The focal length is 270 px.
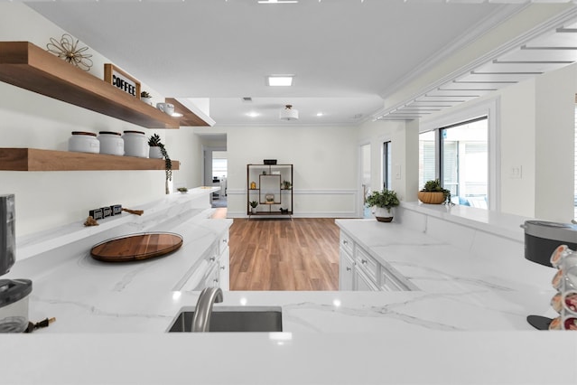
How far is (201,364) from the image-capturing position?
33 cm

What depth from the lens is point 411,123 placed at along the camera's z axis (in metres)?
2.66

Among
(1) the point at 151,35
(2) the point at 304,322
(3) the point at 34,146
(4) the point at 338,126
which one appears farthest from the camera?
(4) the point at 338,126

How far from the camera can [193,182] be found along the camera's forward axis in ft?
22.4

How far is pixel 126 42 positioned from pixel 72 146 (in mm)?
764

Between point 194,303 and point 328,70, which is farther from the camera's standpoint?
point 328,70

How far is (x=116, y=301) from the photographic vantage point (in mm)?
1041

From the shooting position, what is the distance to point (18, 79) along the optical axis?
114cm

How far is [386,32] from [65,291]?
208 cm

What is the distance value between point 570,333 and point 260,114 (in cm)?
599

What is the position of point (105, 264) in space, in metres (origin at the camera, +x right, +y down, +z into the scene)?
(-1.00, 0.39, 1.49)

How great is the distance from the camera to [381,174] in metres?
5.94

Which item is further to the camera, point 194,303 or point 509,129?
point 509,129

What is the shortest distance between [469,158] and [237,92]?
3.09 meters

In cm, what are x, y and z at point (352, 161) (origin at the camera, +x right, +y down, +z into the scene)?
(173, -84, 732)

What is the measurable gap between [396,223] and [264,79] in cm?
184

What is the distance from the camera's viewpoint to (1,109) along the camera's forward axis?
1156 mm

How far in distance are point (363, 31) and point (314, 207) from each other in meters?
5.96

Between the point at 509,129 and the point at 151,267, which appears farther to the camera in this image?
the point at 509,129

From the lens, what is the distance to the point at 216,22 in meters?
1.48

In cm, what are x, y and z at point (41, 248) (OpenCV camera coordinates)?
(-108, 25, 118)

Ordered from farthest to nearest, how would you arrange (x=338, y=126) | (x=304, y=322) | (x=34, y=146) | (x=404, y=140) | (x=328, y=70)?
1. (x=338, y=126)
2. (x=404, y=140)
3. (x=328, y=70)
4. (x=34, y=146)
5. (x=304, y=322)

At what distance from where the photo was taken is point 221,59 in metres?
1.96
